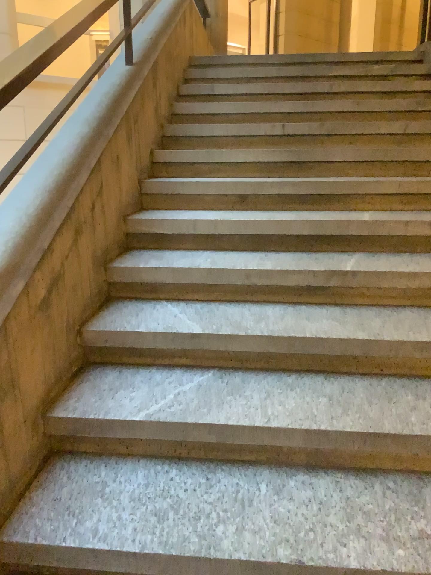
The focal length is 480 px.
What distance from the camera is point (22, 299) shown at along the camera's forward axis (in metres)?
1.31

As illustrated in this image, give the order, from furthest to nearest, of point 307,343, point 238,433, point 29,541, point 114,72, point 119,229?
point 114,72 → point 119,229 → point 307,343 → point 238,433 → point 29,541

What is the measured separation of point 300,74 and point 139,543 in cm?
359

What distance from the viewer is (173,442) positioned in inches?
57.3

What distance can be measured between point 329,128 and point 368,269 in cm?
140

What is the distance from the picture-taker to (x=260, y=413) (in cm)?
142

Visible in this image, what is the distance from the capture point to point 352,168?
2.67 meters

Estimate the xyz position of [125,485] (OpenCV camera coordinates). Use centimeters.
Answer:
(-25, 57, 134)

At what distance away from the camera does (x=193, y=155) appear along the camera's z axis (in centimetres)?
288

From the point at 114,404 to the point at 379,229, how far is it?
1380 millimetres

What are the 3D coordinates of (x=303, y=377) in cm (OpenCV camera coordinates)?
(30, 33, 165)

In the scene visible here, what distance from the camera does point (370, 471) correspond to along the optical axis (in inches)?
55.1

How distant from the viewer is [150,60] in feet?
9.36

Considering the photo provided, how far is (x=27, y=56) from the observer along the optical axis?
5.06 ft

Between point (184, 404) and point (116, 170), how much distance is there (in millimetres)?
1170

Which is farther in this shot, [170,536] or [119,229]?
[119,229]

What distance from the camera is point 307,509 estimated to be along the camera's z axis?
4.10 feet

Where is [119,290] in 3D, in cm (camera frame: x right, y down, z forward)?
(-41, 4, 204)

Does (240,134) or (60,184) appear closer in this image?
(60,184)

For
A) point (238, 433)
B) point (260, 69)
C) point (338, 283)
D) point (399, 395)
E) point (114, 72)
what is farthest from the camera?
point (260, 69)

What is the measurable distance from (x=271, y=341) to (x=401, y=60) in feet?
11.2

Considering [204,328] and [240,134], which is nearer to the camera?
[204,328]

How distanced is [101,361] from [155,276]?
44 cm
